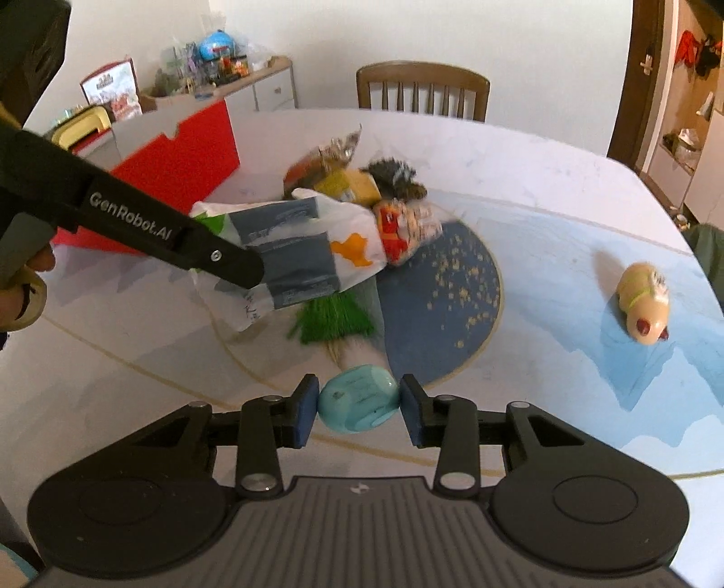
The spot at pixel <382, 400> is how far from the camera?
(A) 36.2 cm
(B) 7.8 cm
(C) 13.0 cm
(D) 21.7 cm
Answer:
(C)
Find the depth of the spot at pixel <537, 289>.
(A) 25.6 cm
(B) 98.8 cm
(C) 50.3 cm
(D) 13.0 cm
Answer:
(A)
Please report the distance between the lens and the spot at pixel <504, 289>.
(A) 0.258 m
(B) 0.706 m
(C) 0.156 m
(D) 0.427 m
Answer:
(A)
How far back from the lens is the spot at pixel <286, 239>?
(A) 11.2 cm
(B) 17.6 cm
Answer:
(B)
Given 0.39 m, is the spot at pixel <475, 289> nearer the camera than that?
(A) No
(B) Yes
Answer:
(B)
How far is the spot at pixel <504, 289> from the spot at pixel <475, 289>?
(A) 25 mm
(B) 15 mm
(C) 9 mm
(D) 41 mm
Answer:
(A)
